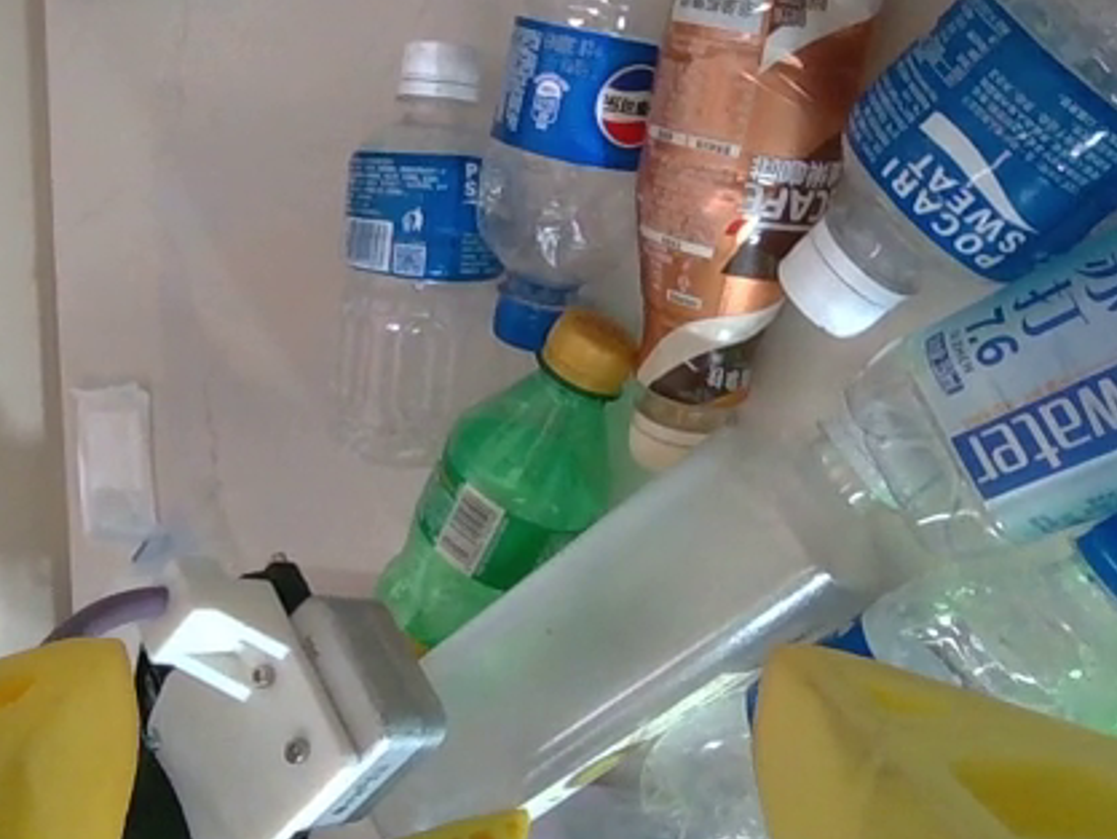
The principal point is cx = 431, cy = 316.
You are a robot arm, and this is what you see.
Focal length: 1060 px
Where is the green bottle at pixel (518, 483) located with respect to the camera? Answer as x, y, z in m, with axes x right, y up, z forward. -> (0.029, -0.057, 0.356)
Roughly where is the blue label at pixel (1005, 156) relative to the camera, in m? Use x right, y up, z forward for the axes and give x, y, z. -> (0.130, 0.036, 0.236)
